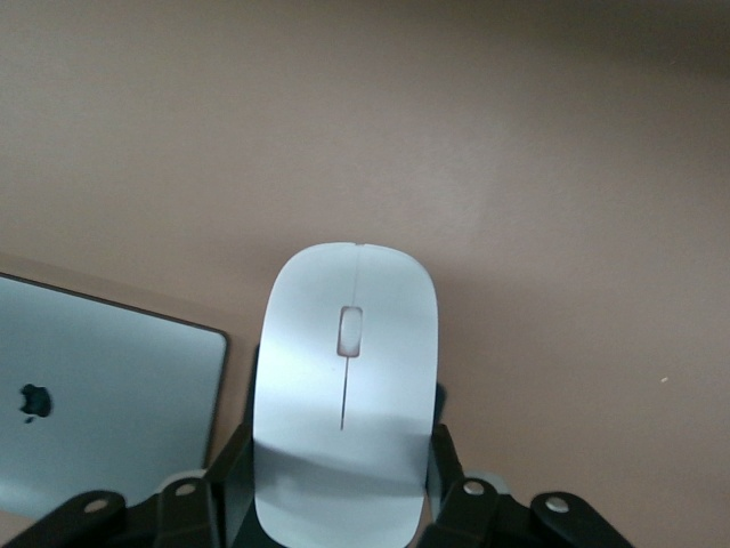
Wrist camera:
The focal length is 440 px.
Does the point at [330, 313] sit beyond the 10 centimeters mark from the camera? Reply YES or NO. YES
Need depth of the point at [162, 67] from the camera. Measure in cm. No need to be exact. 35
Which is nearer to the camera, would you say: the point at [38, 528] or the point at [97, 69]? point at [38, 528]
